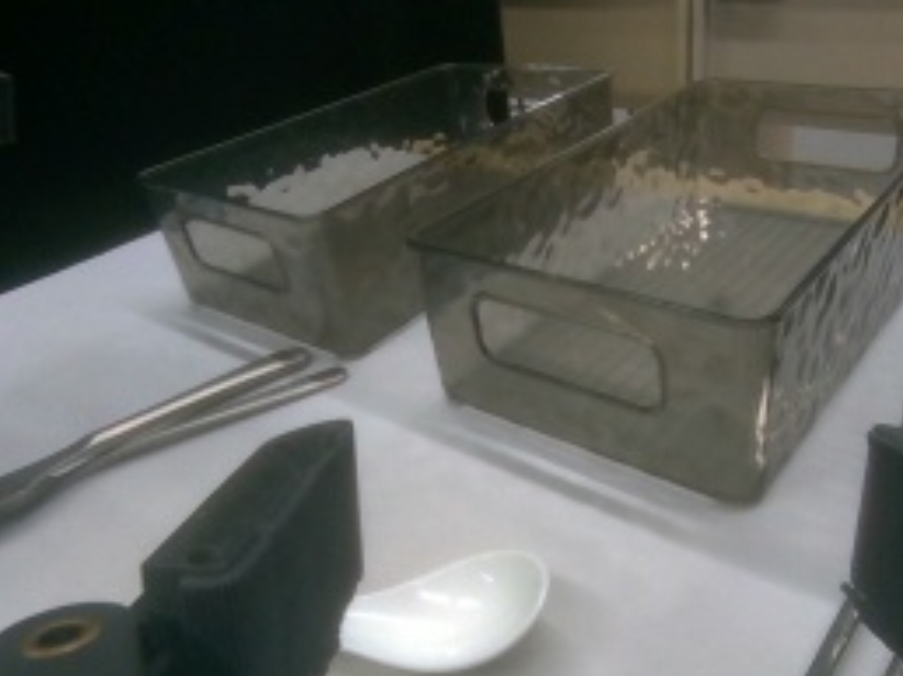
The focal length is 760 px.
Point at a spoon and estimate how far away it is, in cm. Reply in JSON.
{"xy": [432, 625], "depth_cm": 23.1}
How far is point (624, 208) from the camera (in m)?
0.422
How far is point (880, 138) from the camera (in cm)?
41.6
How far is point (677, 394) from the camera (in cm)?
25.4
